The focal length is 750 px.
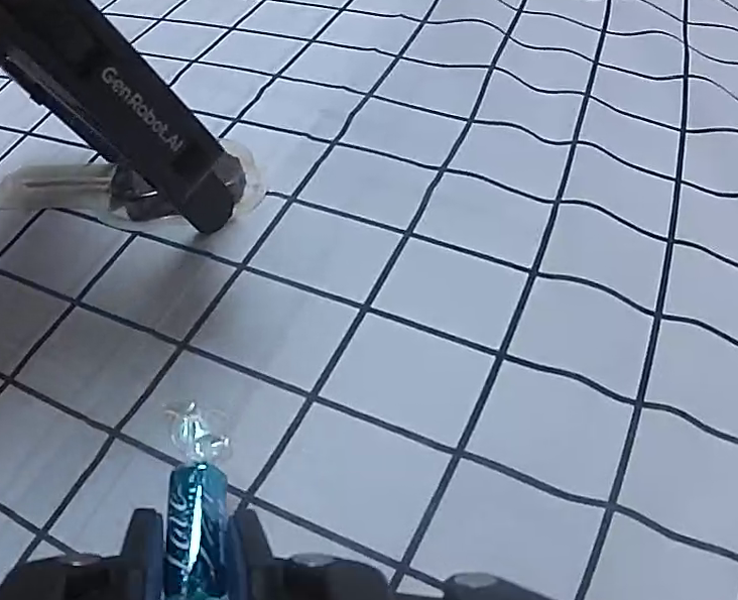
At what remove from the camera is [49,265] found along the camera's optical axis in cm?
26.2

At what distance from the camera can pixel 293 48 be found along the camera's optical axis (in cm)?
36.0

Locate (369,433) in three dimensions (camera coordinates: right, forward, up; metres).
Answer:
(0.001, 0.215, -0.038)

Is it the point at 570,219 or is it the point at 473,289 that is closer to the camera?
the point at 473,289

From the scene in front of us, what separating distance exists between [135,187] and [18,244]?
5.2 centimetres

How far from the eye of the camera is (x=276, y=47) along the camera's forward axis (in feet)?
1.185

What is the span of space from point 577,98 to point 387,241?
5.06 inches

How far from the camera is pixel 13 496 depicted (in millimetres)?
198

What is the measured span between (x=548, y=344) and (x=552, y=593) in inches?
3.21

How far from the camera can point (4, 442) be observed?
211 millimetres

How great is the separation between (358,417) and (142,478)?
65mm

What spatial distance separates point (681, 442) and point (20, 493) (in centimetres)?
19.8

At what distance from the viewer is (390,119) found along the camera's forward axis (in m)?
0.316

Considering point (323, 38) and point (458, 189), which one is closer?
point (458, 189)

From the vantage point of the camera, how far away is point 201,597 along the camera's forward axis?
0.378ft

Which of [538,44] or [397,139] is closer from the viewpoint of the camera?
[397,139]

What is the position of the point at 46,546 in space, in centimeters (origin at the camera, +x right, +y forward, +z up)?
(-8.9, 18.8, -6.9)

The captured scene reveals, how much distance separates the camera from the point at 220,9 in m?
0.394

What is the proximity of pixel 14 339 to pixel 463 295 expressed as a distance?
0.506 ft

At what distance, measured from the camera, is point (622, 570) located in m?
0.184

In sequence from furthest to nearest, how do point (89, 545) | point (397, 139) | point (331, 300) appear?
1. point (397, 139)
2. point (331, 300)
3. point (89, 545)

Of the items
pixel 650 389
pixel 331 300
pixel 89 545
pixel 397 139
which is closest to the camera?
pixel 89 545

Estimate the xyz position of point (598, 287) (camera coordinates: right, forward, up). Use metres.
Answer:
(0.079, 0.250, 0.005)
